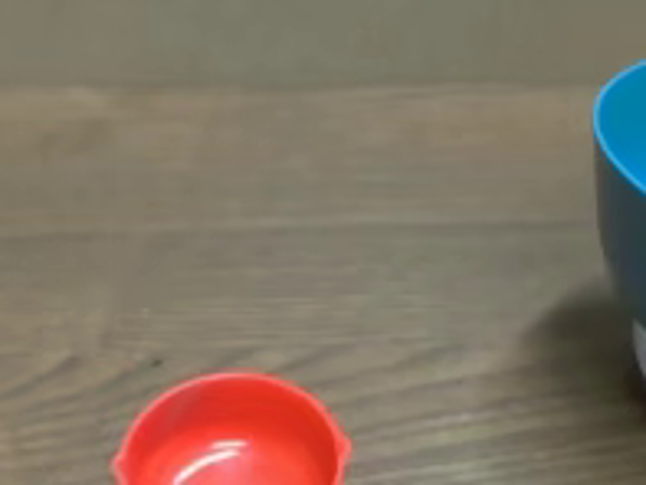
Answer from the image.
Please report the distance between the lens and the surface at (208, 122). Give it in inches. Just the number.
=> 22.5
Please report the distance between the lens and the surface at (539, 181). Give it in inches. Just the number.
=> 20.5
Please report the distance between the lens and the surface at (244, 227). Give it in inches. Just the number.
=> 18.8
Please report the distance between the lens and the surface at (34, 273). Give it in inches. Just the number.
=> 17.4
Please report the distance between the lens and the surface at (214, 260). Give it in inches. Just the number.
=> 17.9
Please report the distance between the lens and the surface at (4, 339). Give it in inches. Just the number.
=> 15.9
